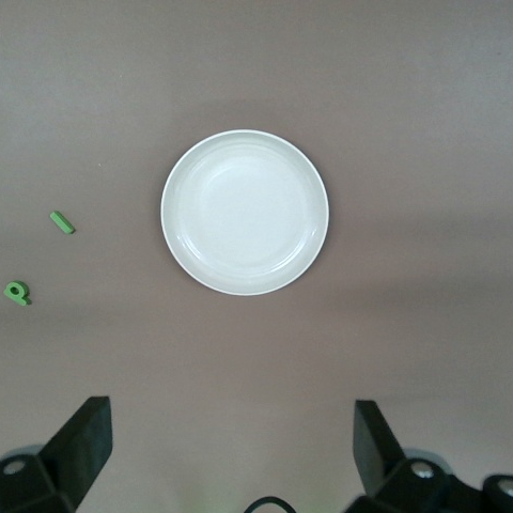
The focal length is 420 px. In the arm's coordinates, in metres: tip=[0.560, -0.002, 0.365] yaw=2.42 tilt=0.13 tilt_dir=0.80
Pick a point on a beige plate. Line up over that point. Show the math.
Beige plate: pixel (244, 212)
Going straight down, the gripper lands at: (253, 235)
Gap right in the picture ≈ -0.012 m
Gap up in the picture ≈ 0.028 m
Picture right, in the arm's axes = (cos(yaw), sin(yaw)) = (cos(2.42), sin(2.42)) = (-0.751, 0.661)
Picture up, in the arm's axes = (-sin(yaw), cos(yaw)) = (-0.661, -0.751)
Move = gap right * picture right + gap up * picture up = -0.012 * (-0.751, 0.661) + 0.028 * (-0.661, -0.751) = (-0.009, -0.029) m
Goal = tip + move = (0.560, -0.002) + (-0.009, -0.029) = (0.551, -0.031) m
Length of the move = sqrt((-0.009)^2 + (-0.029)^2) = 0.030 m
Already lined up (within 0.02 m)? 0.030 >= 0.02, so no
